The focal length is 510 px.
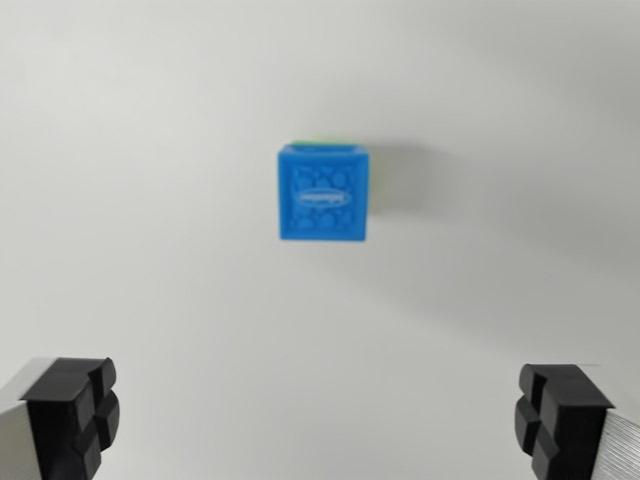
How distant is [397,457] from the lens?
473 millimetres

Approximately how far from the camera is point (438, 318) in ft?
1.422

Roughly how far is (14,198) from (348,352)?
0.989 feet

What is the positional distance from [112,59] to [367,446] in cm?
39.0

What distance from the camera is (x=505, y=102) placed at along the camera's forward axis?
38.4 cm

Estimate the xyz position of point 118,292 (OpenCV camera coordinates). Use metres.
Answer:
(-0.177, 0.043, 0.430)

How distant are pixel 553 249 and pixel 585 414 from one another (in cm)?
35.5

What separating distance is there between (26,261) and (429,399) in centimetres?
36.4

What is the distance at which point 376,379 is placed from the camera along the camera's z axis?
0.450 meters

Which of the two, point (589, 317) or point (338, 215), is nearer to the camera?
point (338, 215)

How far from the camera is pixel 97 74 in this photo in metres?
0.381

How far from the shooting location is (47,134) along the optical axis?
39.4 cm

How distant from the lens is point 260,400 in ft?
1.500

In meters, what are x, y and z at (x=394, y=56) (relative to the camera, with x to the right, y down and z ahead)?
(0.049, -0.137, 0.376)

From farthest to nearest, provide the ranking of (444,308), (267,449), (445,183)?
(267,449) > (444,308) > (445,183)

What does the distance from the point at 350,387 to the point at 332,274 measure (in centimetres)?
10.8

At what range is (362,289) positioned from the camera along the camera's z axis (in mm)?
427

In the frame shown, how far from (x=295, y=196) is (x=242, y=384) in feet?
0.734

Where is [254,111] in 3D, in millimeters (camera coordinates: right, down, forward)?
(-56, -99, 388)

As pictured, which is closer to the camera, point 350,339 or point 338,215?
point 338,215

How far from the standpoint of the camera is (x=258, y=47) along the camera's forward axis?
375mm

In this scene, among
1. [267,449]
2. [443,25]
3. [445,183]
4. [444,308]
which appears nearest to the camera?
[443,25]

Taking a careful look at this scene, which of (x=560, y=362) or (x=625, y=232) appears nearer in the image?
(x=625, y=232)
